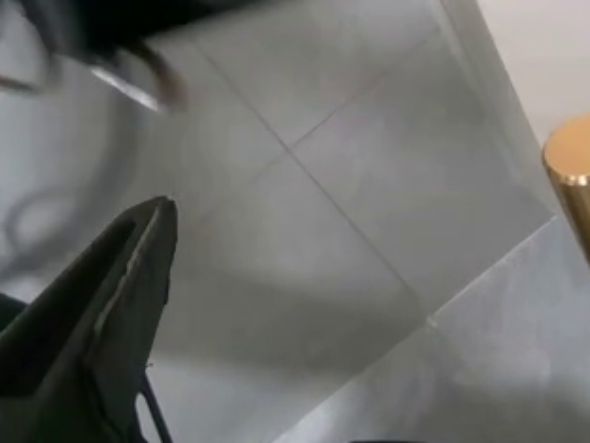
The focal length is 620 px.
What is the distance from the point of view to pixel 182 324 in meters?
0.79

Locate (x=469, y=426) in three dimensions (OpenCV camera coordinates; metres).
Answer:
(0.227, 0.266, 0.773)

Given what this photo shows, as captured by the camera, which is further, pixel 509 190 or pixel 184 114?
pixel 509 190

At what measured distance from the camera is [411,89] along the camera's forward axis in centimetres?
67.1

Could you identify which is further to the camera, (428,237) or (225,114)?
(428,237)

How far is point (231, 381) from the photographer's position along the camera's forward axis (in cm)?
88.0

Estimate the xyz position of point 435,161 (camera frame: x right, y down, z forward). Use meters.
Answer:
(0.174, -0.073, 0.740)

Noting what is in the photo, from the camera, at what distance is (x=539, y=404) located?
2.407 ft

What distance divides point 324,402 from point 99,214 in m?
0.47

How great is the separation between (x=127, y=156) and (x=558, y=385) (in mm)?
569

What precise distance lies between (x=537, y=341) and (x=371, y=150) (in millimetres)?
340

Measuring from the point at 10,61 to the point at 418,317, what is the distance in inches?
24.19

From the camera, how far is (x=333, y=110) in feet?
2.17

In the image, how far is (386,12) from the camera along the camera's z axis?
610 mm

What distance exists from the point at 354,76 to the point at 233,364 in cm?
43.4

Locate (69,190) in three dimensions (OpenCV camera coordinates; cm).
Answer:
(-22.2, -3.1, 64.3)

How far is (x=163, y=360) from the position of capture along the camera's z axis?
2.705ft

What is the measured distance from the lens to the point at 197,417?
0.91 metres

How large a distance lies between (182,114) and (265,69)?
0.09m

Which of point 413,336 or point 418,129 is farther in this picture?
point 413,336

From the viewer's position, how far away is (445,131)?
2.353 ft
